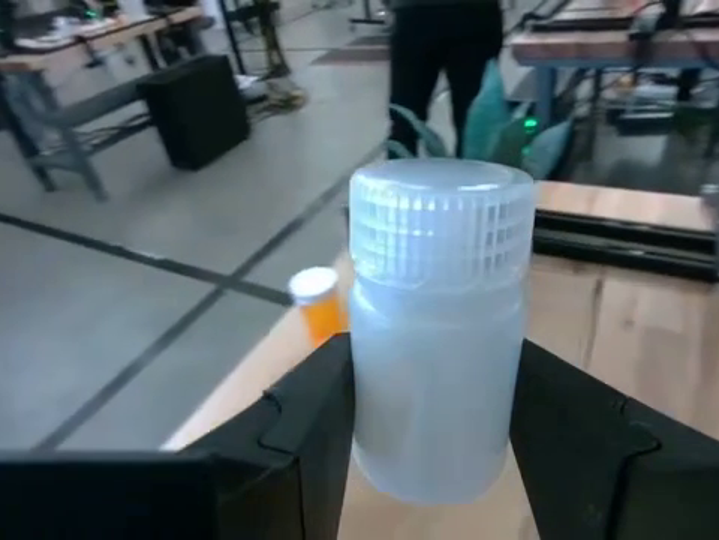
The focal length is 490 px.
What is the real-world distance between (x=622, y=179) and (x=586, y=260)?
174.4 cm

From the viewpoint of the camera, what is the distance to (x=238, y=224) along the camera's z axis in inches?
102.93

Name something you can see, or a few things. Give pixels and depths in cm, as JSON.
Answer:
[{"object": "white bottle", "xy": [438, 323], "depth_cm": 8.3}]

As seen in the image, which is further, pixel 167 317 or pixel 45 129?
pixel 45 129

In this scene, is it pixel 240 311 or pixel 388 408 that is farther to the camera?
pixel 240 311

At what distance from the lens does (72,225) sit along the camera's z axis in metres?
2.949

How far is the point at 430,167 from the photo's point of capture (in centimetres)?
9.6

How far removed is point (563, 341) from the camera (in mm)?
473

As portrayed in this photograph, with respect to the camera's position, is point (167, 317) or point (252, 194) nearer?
point (167, 317)

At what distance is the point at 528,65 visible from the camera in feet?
4.843

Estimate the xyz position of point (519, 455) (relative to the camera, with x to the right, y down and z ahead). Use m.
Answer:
(0.031, 0.035, 0.090)

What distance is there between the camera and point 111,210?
3008 millimetres

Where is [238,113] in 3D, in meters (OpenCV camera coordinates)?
(-0.837, -1.093, 3.456)

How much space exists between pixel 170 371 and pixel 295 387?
1902mm

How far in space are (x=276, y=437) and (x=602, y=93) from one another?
271.0cm

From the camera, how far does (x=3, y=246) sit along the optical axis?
286.3cm

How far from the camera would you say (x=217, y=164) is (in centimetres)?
334.5

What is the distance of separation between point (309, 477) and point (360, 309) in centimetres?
3.3
